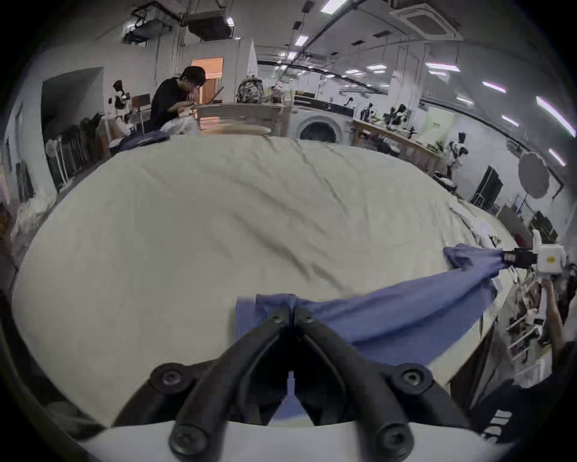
[INFO] farther from viewpoint the point at column 376, row 223 vs the point at column 140, row 228: the point at column 376, row 223
[INFO] the point at column 394, row 240 observed depth: 0.34 metres
[INFO] the point at column 250, row 292 distance to camera: 0.21 metres
